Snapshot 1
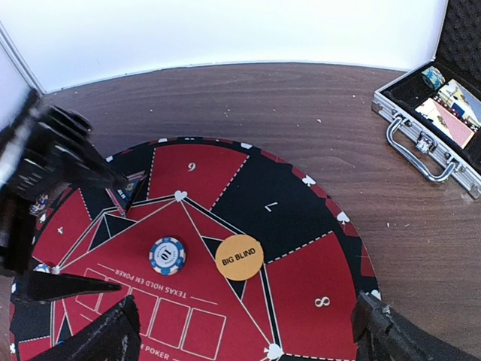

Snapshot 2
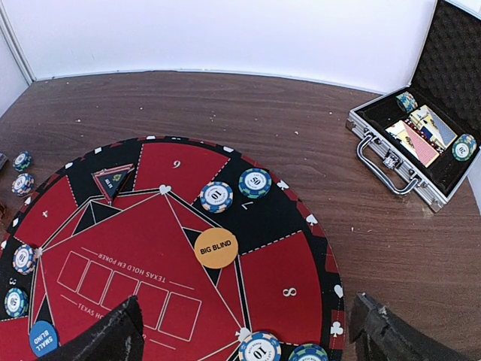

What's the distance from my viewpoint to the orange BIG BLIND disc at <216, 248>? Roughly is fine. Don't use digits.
Twenty-seven centimetres.
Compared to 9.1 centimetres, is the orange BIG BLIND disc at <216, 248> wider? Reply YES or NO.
NO.
